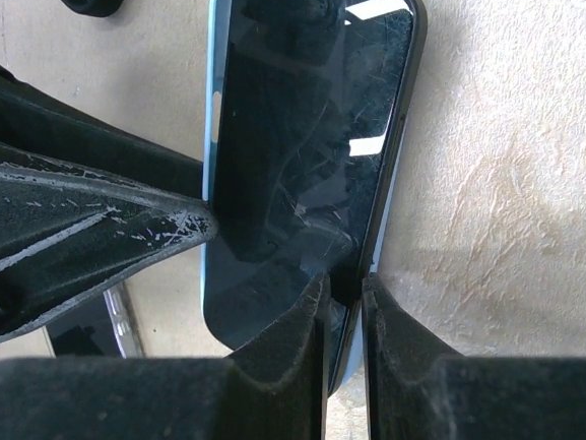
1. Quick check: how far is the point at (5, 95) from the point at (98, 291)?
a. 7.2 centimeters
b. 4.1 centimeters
a. 7.2 centimeters
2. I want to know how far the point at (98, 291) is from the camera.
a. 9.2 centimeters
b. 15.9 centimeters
b. 15.9 centimeters
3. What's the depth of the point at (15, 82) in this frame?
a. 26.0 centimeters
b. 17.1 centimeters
b. 17.1 centimeters
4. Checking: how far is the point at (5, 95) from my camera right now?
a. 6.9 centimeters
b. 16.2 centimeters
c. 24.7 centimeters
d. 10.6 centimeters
b. 16.2 centimeters
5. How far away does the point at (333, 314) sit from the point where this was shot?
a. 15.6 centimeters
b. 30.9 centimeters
a. 15.6 centimeters
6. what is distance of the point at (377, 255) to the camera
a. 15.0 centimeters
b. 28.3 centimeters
a. 15.0 centimeters
